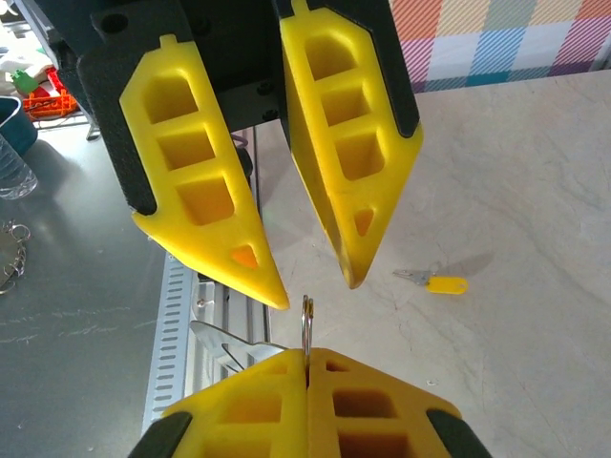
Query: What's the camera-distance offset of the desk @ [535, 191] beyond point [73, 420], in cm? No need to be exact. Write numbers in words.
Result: fifteen centimetres
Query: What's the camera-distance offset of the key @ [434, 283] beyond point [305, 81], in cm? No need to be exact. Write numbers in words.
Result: thirty-seven centimetres
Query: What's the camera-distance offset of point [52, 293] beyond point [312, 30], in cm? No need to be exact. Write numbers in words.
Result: forty centimetres
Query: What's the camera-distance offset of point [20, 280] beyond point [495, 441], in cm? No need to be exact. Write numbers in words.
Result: fifteen centimetres
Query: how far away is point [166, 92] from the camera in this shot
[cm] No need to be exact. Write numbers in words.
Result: nine centimetres
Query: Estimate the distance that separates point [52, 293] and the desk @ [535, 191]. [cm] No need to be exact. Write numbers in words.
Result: sixty-eight centimetres
